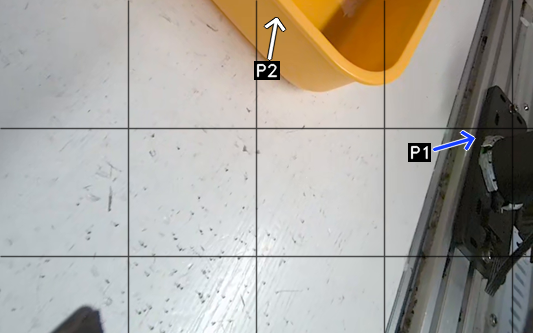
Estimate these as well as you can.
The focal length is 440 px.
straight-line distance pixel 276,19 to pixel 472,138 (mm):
280
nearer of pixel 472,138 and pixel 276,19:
pixel 276,19
